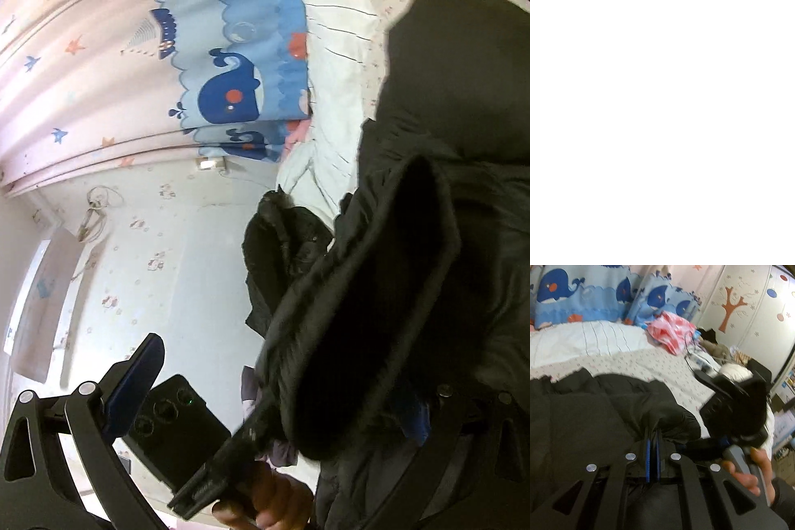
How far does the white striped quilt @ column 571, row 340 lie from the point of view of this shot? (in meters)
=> 0.389m
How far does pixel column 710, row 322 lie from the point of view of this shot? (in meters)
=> 1.322m
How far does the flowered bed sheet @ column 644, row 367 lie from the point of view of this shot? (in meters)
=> 0.467m
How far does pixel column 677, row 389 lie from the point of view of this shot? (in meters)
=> 0.436m
